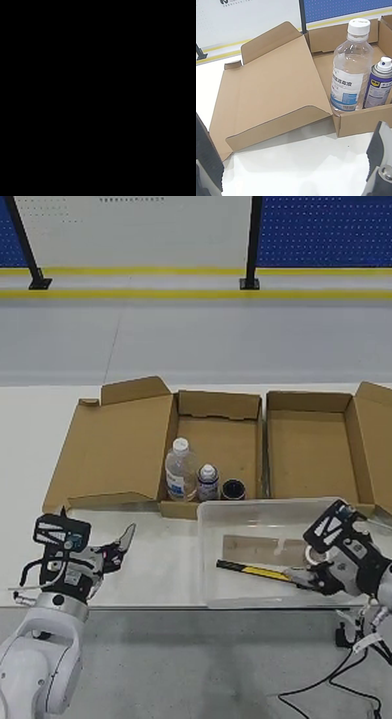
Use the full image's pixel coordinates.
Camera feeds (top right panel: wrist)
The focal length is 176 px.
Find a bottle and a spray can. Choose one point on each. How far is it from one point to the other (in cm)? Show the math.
Bottle: at (350, 73), depth ≈ 27.7 cm
Spray can: at (380, 83), depth ≈ 30.6 cm
Difference in the image plane ≈ 6.4 cm
Depth difference = 30.6 − 27.7 = 2.9 cm
Straight-line distance = √(difference in the image plane² + depth difference²) = √(6.4² + 2.9²) = 7.0 cm
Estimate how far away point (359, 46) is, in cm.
26.2
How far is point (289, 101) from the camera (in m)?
0.354
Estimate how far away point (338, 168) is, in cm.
29.8
